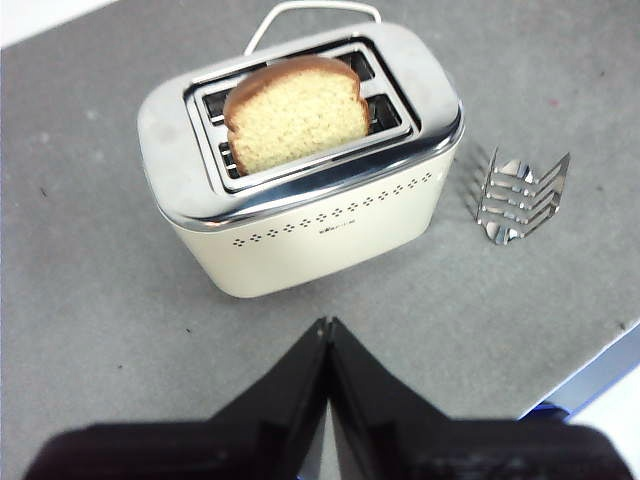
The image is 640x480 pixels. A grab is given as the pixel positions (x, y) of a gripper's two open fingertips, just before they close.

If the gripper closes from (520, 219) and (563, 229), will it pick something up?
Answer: Yes

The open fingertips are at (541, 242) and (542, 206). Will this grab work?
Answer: No

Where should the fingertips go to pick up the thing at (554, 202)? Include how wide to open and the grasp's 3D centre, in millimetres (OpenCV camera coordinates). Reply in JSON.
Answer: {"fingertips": [[532, 183], [572, 195]], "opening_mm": 42, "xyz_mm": [242, -55, 491]}

